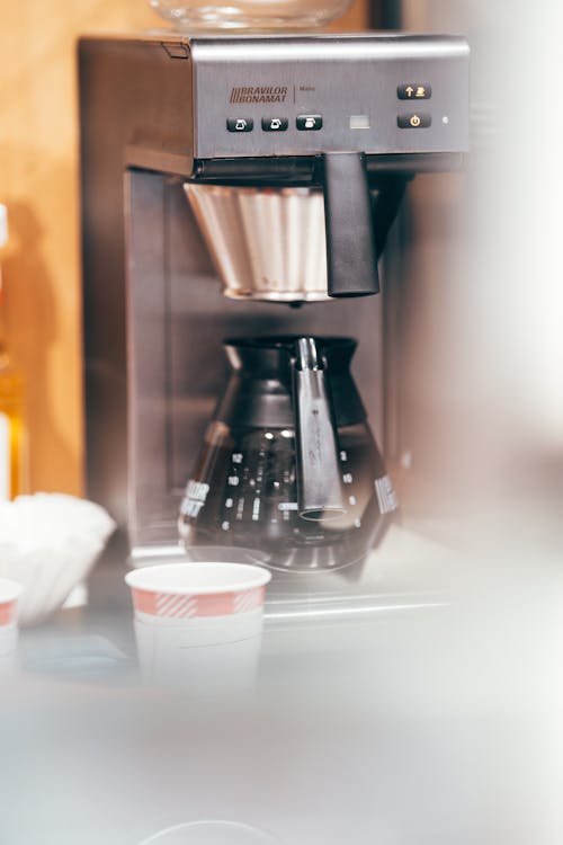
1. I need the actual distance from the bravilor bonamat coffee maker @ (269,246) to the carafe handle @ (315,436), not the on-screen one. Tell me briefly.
Close to 0.17m.
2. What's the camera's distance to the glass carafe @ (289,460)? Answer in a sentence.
It's 1.41m away.
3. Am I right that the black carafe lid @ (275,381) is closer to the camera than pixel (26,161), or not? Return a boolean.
True
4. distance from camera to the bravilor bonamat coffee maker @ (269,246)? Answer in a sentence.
The bravilor bonamat coffee maker @ (269,246) sits about 1.41m away.
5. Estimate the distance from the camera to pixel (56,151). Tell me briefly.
Maybe 1.81m.
